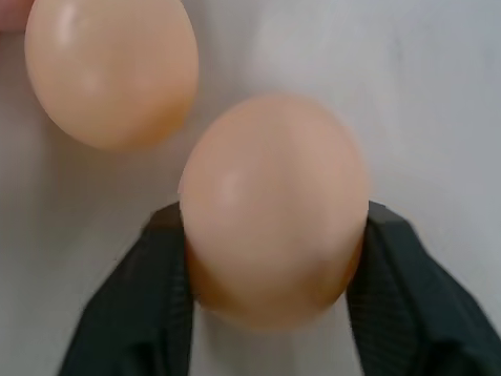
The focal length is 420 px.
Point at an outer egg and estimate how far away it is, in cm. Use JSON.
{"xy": [272, 208], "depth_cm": 6.9}
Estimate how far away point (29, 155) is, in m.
0.110
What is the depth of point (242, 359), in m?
0.092
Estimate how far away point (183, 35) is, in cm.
9.5
